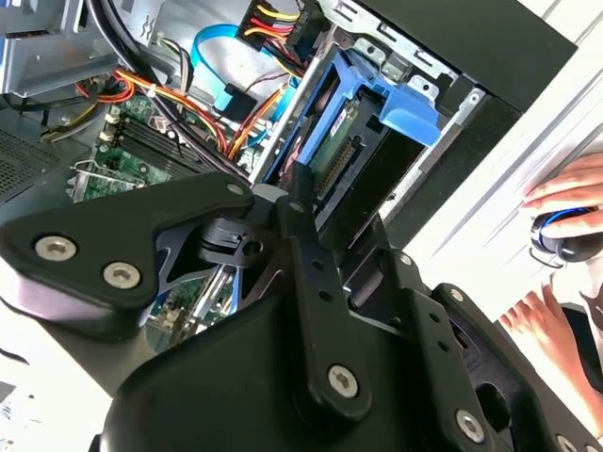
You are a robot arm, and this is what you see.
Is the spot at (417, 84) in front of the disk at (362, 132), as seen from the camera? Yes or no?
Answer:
No.
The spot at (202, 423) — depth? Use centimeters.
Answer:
5 centimeters.
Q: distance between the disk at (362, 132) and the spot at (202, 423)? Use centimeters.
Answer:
10 centimeters.
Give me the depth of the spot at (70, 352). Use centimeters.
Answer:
6 centimeters.
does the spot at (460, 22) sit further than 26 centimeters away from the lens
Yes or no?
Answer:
No.
